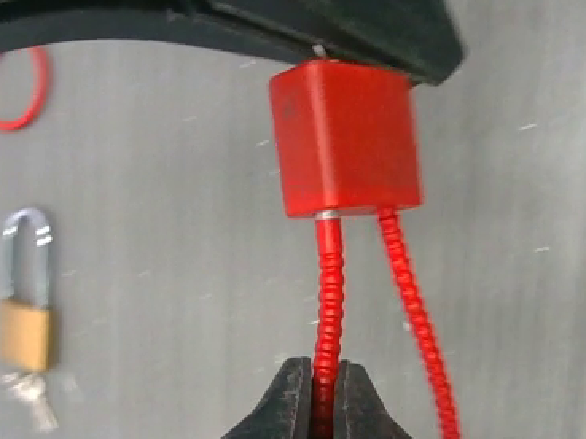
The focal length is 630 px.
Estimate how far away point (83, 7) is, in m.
0.109
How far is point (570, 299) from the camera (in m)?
0.279
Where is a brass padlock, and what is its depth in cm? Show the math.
Location: (24, 323)
Edge pixels: (24, 209), (24, 369)
Apparent size = 369 - 209 = 160 px
Real size ≈ 11.5 cm
Depth = focal length · real size / apparent size = 630 · 11.5 / 160 = 45.3 cm
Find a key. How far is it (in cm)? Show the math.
Location: (27, 387)
Edge pixels: (18, 373), (57, 427)
Apparent size = √((57 - 18)² + (427 - 373)²) = 67 px
Real size ≈ 5.2 cm
Depth = focal length · real size / apparent size = 630 · 5.2 / 67 = 48.9 cm
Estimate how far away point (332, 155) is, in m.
0.125
